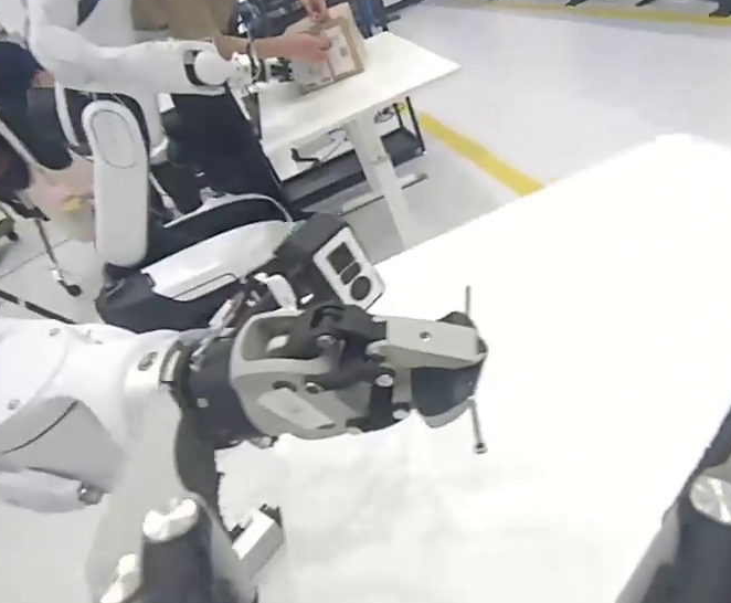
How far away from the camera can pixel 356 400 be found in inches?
9.23

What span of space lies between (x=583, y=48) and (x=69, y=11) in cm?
240.0

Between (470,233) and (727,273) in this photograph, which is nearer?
(727,273)

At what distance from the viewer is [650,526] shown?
0.255m

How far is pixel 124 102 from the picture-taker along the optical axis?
1570mm

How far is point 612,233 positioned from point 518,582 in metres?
0.354

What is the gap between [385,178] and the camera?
62.70 inches

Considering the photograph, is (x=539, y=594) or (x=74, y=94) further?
(x=74, y=94)

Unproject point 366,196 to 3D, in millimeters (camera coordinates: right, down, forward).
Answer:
(44, -463, 2403)

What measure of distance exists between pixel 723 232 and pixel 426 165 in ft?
6.774

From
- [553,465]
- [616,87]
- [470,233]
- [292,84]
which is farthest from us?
[616,87]

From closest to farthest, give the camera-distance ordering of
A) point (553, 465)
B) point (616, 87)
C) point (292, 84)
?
point (553, 465) < point (292, 84) < point (616, 87)

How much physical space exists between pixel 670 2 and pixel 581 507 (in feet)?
11.310

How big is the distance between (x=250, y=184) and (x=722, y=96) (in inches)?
75.04

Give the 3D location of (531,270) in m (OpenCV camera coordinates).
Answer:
(0.171, -0.029, 0.482)

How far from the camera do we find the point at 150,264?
1879mm

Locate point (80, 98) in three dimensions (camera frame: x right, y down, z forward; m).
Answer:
(-0.730, -0.519, 1.548)

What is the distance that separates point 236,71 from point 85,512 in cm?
131.2

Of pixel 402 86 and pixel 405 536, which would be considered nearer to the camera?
pixel 405 536

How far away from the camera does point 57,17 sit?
1.317 m

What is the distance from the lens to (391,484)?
0.355 meters

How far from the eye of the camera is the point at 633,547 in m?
0.251

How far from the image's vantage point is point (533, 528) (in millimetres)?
285
